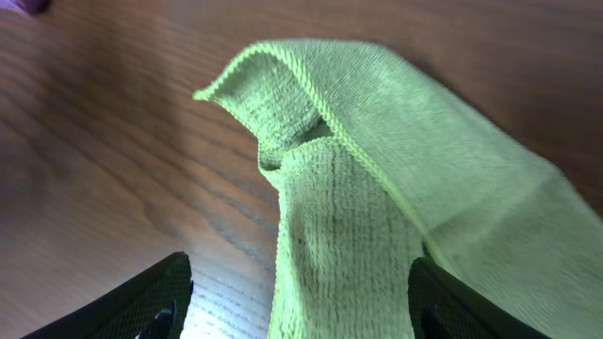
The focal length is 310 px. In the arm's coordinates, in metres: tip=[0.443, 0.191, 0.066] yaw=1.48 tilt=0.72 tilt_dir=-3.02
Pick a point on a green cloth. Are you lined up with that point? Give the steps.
Green cloth: pixel (397, 172)
Where the gripper would land if lowered straight down: (312, 273)
Offset right in the image ≈ 0.035 m
Offset up in the image ≈ 0.041 m
Image right, in the arm's axes = (cos(yaw), sin(yaw)) = (cos(1.48), sin(1.48)) = (0.091, 0.996)
Image up, in the arm's axes = (-sin(yaw), cos(yaw)) = (-0.996, 0.091)
Move = offset right × image right + offset up × image up = 0.035 × (0.091, 0.996) + 0.041 × (-0.996, 0.091) = (-0.038, 0.039) m
New position = tip + move = (0.443, 0.191) + (-0.038, 0.039) = (0.405, 0.230) m
Distance to move = √((-0.038)² + 0.039²) = 0.054 m
Lined up (within 0.02 m)? 0.054 ≥ 0.02, so no
